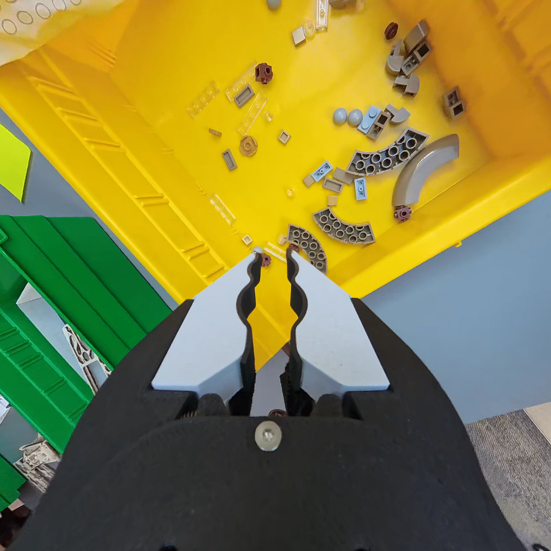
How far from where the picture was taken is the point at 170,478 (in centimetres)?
4.4

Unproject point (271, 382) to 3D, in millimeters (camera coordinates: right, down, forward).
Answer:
(-4, 133, 287)

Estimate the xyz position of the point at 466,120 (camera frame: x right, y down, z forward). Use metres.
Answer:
(0.127, -0.103, 0.153)

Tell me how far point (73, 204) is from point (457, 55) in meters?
0.38

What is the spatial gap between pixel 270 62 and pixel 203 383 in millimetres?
217

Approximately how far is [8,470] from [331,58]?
119.1cm

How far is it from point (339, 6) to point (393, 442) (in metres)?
0.23

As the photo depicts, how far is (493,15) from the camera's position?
0.10 metres

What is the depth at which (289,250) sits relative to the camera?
14.0 centimetres

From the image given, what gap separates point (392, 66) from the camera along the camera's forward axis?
5.85 inches

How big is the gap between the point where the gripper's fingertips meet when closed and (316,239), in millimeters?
61

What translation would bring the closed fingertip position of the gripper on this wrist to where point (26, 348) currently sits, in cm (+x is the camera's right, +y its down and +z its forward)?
(-33.9, 11.3, 16.2)

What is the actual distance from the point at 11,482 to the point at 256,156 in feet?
3.66

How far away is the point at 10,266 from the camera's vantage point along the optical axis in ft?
0.87

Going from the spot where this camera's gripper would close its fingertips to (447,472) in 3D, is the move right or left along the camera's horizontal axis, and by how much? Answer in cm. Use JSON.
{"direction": "right", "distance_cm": 3.6}

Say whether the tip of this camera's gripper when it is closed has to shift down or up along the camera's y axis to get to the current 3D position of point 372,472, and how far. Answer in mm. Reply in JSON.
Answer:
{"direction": "down", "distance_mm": 53}

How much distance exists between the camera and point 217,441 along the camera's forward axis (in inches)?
1.94

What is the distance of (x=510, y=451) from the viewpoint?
98.5cm

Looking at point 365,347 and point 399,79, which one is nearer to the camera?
point 365,347

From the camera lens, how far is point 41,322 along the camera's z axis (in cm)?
33.0

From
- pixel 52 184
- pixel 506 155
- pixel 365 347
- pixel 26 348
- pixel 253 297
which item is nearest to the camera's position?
pixel 365 347

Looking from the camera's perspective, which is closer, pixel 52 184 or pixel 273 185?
pixel 273 185

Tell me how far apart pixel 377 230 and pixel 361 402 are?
0.16m

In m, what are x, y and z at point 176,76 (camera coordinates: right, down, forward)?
(-0.081, -0.164, 0.191)

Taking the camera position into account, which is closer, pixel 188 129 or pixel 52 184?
pixel 188 129

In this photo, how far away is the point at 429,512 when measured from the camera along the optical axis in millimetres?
40

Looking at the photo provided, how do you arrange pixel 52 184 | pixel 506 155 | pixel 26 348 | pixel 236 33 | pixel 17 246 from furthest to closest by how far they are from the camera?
pixel 26 348
pixel 52 184
pixel 17 246
pixel 236 33
pixel 506 155
